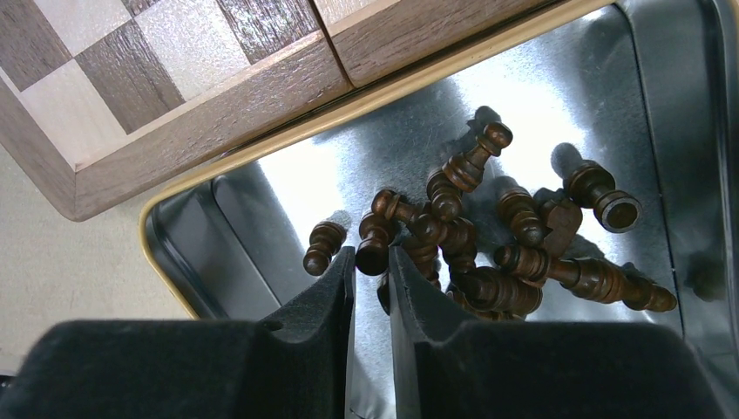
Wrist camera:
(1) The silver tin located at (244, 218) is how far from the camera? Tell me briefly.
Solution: 0.181 m or so.
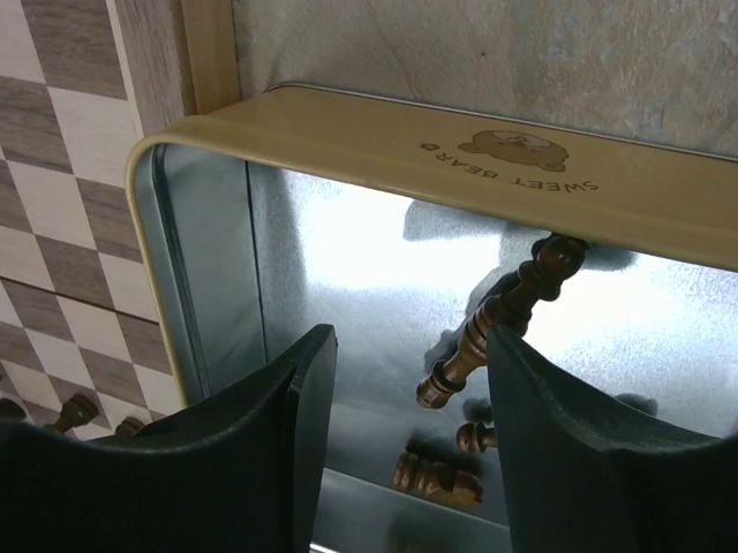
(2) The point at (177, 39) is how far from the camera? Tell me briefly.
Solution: 0.141 m or so.
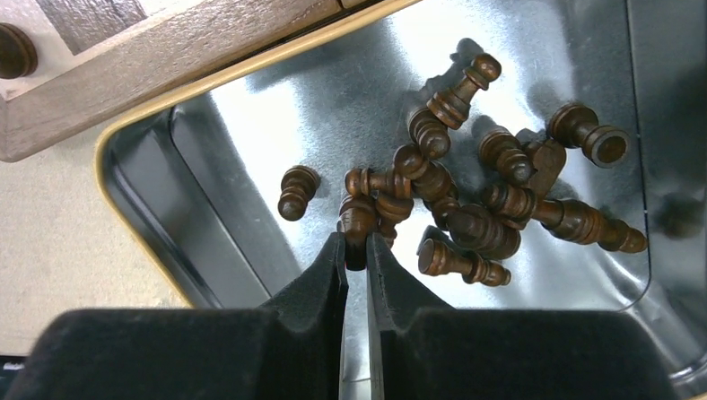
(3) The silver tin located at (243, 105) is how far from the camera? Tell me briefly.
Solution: 0.159 m or so.
